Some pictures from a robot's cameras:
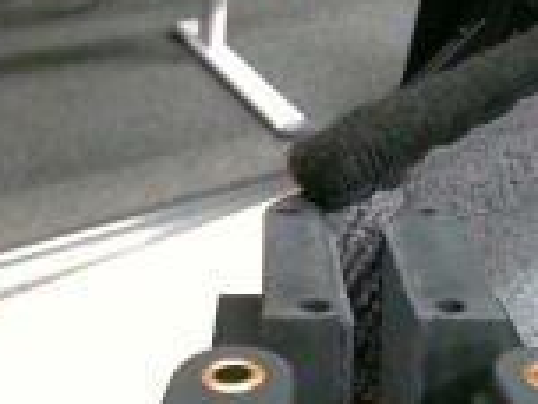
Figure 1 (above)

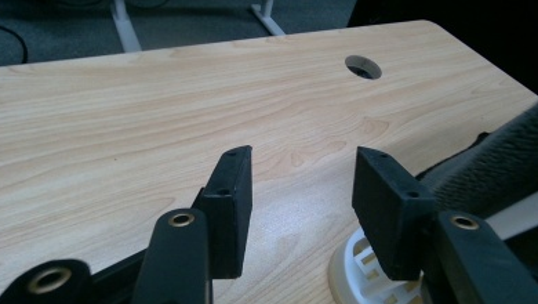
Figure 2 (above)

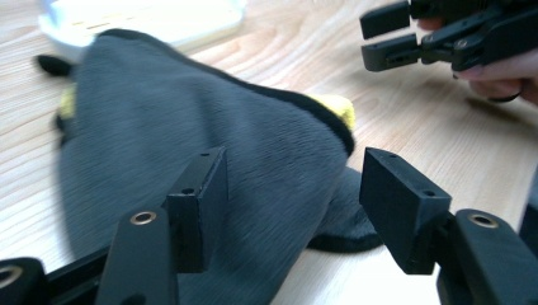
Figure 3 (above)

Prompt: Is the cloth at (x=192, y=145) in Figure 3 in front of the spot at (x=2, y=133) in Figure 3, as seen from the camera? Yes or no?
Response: Yes.

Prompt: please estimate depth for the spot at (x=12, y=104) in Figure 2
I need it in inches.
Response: 9.3

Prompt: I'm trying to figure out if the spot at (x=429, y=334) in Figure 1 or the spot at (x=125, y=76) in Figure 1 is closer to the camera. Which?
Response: spot at (x=429, y=334) in Figure 1

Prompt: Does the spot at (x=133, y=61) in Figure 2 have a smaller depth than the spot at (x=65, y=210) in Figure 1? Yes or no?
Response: Yes.

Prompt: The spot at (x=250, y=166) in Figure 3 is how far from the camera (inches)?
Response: 4.8

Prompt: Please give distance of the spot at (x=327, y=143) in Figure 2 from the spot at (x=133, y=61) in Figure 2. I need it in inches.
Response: 8.1

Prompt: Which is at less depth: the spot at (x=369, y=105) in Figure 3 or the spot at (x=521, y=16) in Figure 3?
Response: spot at (x=521, y=16) in Figure 3

